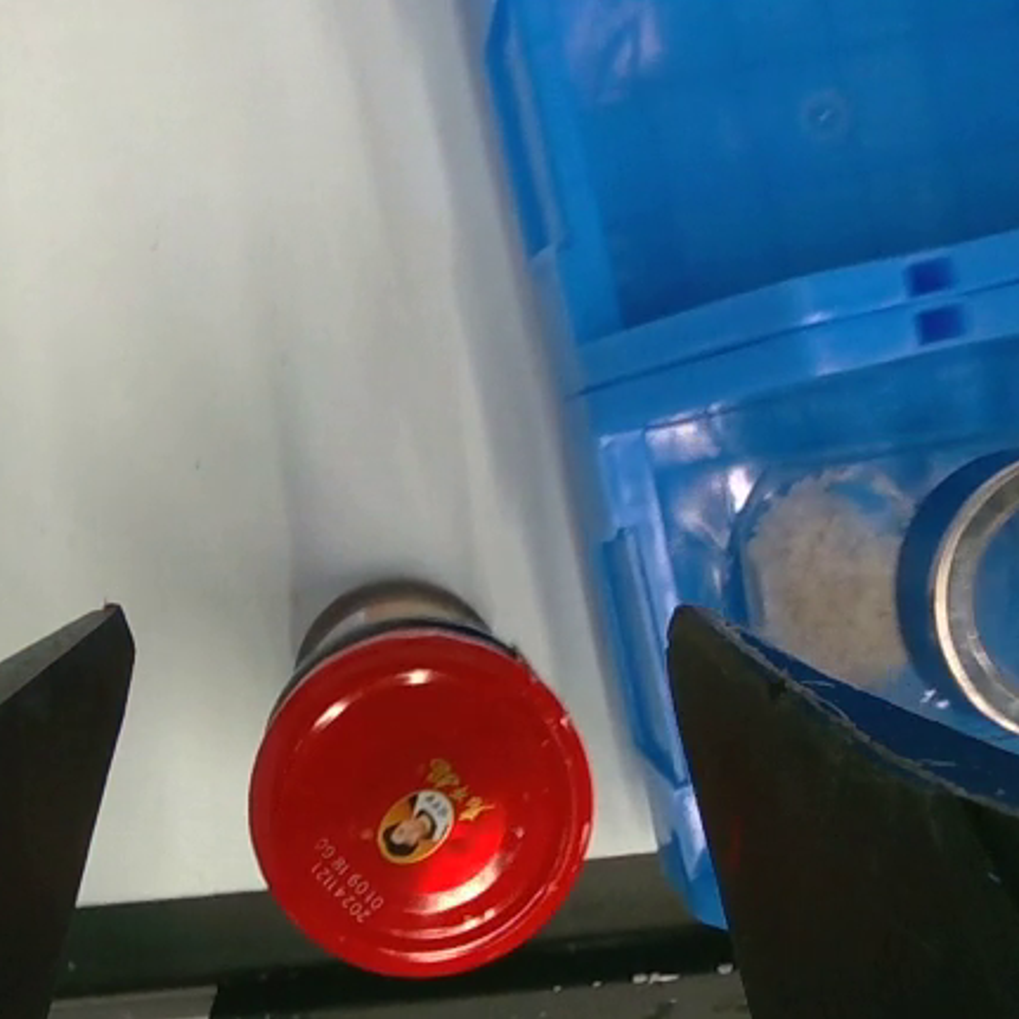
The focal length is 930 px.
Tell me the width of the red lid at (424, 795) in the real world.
That'd be about 0.063 m.

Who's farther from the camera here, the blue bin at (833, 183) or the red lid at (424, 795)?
The blue bin is further.

